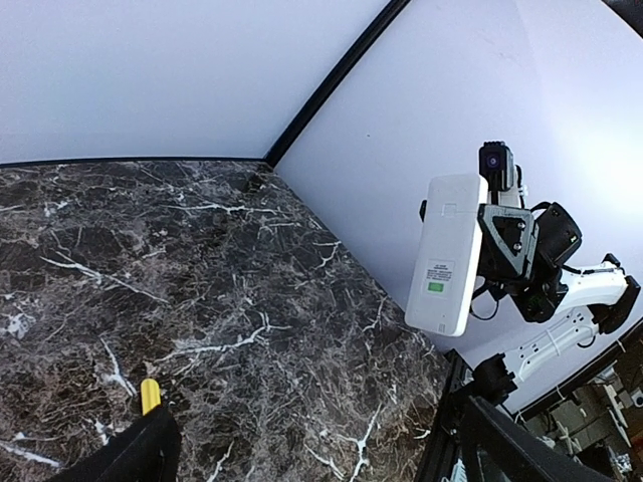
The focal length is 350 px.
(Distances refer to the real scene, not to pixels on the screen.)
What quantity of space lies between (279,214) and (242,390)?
0.440 meters

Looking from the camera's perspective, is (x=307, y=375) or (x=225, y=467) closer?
(x=225, y=467)

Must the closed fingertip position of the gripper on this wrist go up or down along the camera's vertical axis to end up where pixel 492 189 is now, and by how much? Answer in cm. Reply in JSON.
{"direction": "up", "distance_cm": 11.0}

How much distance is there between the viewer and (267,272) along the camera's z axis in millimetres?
578

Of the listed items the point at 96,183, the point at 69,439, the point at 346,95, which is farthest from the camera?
the point at 346,95

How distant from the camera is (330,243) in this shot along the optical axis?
0.806 metres

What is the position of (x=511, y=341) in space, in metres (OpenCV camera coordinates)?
(0.517, 0.259, 0.770)

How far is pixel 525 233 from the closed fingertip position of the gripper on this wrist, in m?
0.277

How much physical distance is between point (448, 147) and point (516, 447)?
2.619 ft

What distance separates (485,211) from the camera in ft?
0.831

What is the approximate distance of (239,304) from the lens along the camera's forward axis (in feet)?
1.586

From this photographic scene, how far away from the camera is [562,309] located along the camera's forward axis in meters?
0.391

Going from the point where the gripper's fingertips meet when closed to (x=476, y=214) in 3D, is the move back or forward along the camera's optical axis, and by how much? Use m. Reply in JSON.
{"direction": "forward", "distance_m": 0.165}

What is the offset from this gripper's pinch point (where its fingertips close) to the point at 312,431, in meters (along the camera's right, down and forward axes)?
(-0.003, 0.188, 0.305)

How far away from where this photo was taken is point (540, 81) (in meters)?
0.621

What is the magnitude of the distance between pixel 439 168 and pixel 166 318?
0.678 meters

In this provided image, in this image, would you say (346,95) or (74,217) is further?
(346,95)

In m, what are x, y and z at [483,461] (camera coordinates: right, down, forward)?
(0.049, 0.063, 0.076)

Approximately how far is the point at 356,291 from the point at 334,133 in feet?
1.429

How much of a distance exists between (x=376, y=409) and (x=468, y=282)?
1.111 feet

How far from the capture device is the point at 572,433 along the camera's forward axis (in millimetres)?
2967

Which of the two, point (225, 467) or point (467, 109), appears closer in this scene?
point (225, 467)

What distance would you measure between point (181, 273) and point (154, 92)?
1.023 feet

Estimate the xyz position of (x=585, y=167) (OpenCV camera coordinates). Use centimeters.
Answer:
(62.3, -17.2, 60.5)

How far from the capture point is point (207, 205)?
59.9 centimetres

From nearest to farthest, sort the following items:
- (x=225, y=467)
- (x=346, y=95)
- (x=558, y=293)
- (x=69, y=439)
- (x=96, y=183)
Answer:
(x=69, y=439) → (x=225, y=467) → (x=558, y=293) → (x=96, y=183) → (x=346, y=95)

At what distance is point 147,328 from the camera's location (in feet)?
1.170
